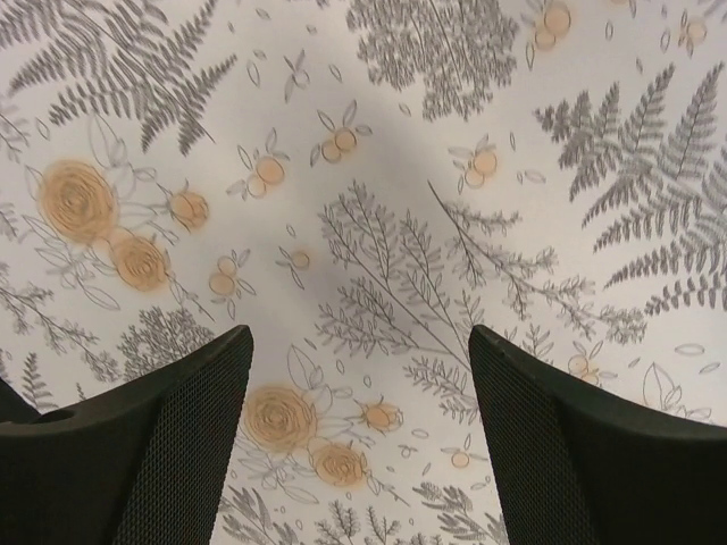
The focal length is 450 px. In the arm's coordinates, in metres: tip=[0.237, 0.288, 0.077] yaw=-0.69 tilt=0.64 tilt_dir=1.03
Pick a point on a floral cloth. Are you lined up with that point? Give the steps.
Floral cloth: pixel (359, 181)
Going straight down, the gripper lands at: (376, 286)
Error right in the picture ≈ -0.008 m
Error up in the picture ≈ 0.049 m
Picture right, in the arm's axes = (cos(yaw), sin(yaw)) = (cos(-0.69), sin(-0.69)) = (0.771, -0.637)
Picture up, in the arm's axes = (-sin(yaw), cos(yaw)) = (0.637, 0.771)
Move = error right · picture right + error up · picture up = -0.008 · (0.771, -0.637) + 0.049 · (0.637, 0.771) = (0.025, 0.043) m
Target = tip + move = (0.237, 0.288) + (0.025, 0.043) = (0.262, 0.331) m
Distance to move = √(0.025² + 0.043²) = 0.050 m
Lined up (within 0.02 m)? 0.050 ≥ 0.02, so no
